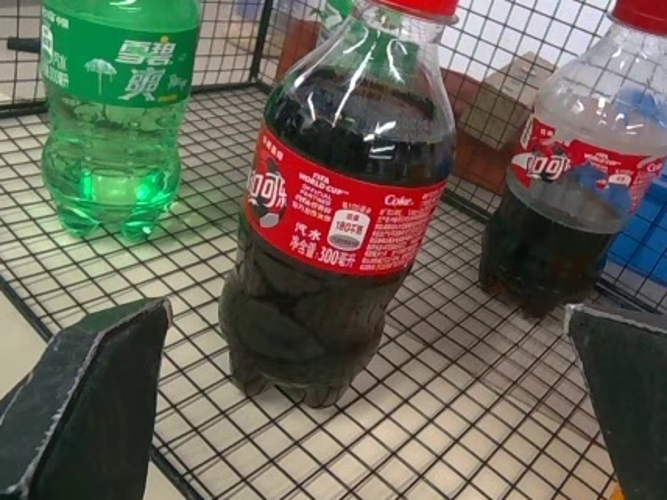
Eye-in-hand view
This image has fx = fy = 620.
> Check if the spot at (13, 197) is closer to camera than the spot at (487, 454).
No
> Check if the spot at (382, 139) is closer to camera than the spot at (627, 98).
Yes
> Check if the spot at (363, 103) is closer to camera than the spot at (468, 92).
Yes
> how about the spot at (0, 359), is it farther than 34 centimetres from the camera
No
> Kindly provide the distance between the spot at (363, 103) and the spot at (0, 359). A rough figure will do. Say it as you would aloud.
Sixteen centimetres
> Now find how far the spot at (13, 197) is from the spot at (627, 98). A rough figure will do. Say it as you would aloud.
Twenty-nine centimetres
> Please compute the straight-line distance between the spot at (382, 139) and the spot at (468, 92). A rough figure will do. Say it as you would aloud.
Twenty-four centimetres
